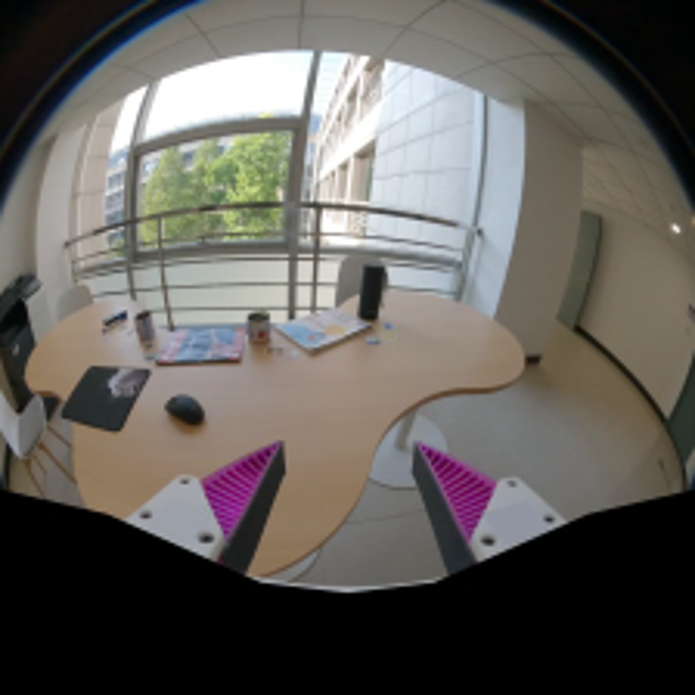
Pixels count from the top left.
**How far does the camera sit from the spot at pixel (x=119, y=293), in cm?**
Estimated at 179.4 cm.

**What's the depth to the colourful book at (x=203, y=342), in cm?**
Depth: 77.3 cm.

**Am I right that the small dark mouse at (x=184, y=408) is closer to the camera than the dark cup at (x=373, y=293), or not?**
yes

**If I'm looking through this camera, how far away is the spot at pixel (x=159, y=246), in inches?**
Looks like 66.0 in.

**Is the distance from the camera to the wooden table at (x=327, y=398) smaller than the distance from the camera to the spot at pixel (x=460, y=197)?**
yes

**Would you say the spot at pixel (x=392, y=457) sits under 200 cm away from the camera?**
yes

